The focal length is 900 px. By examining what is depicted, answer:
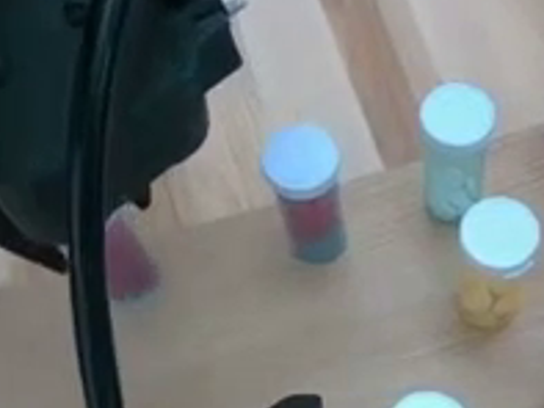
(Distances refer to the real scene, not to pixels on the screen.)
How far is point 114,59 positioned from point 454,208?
18.9cm

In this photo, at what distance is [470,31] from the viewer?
462 mm

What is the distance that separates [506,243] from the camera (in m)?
0.285

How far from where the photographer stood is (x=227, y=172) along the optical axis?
440mm

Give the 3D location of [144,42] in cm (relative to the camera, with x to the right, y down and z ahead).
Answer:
(-2.6, -3.4, 20.4)

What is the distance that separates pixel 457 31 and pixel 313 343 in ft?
0.661

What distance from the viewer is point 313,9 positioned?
0.482 meters

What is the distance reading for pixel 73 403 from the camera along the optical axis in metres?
0.346

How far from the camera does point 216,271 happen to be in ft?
1.196

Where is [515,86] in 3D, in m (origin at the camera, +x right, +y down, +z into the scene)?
(0.121, -0.059, 0.441)

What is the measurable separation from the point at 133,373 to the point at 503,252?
5.85 inches

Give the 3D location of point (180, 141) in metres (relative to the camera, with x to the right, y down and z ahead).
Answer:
(-0.019, -0.014, 0.212)

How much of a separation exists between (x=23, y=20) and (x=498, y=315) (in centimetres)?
19.8

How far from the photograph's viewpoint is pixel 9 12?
0.668ft

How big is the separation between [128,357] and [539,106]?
228 mm

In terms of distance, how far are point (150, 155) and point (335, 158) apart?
0.371 feet

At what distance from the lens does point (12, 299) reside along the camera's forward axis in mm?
371

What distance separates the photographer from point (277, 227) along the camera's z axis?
1.213 feet
